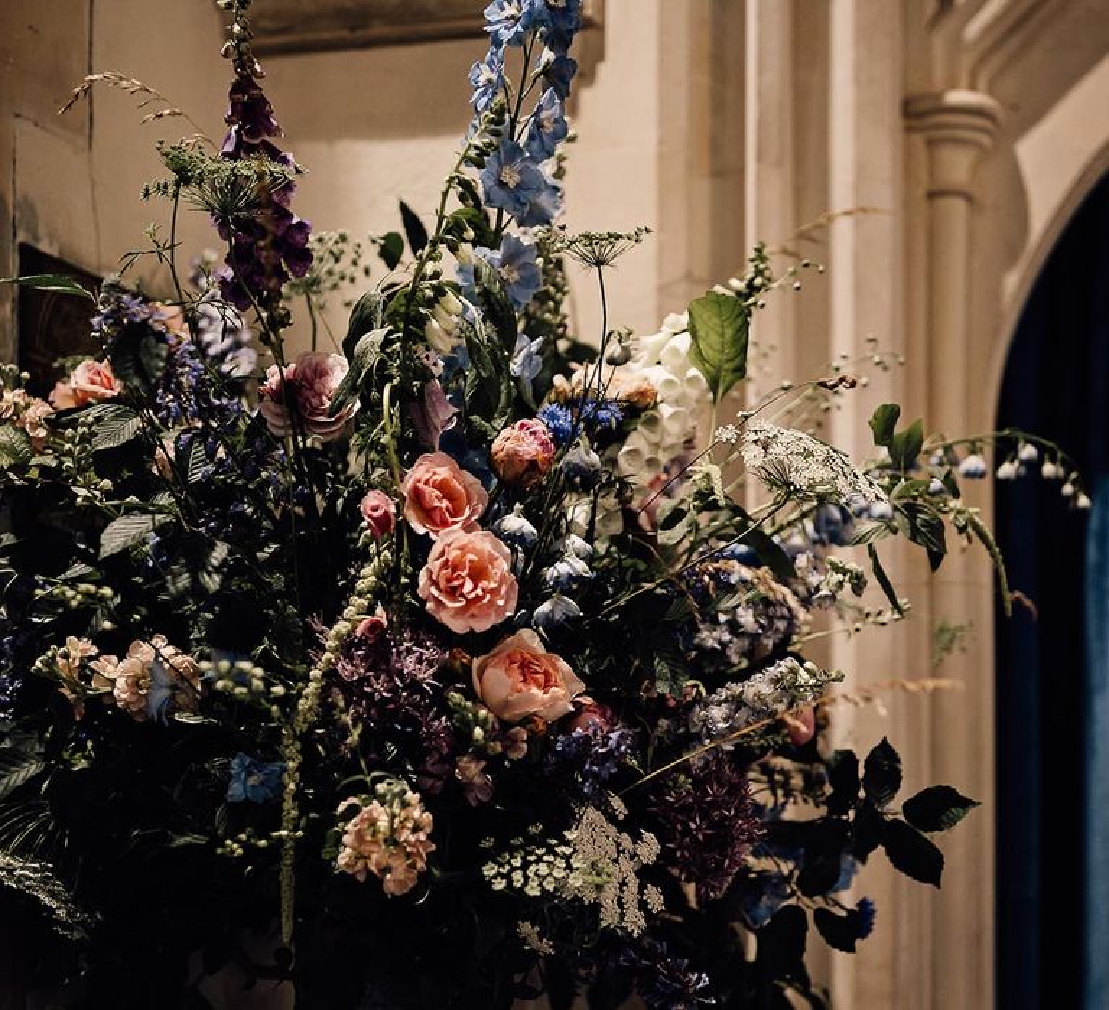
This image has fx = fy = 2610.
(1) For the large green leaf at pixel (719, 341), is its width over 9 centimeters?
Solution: No
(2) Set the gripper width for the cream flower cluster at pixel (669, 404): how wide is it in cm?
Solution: 7
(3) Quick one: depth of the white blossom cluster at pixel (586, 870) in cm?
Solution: 183
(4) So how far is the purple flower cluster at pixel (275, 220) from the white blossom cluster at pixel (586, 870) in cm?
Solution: 52
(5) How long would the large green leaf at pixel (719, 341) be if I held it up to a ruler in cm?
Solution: 8
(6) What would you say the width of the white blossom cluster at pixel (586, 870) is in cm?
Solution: 12
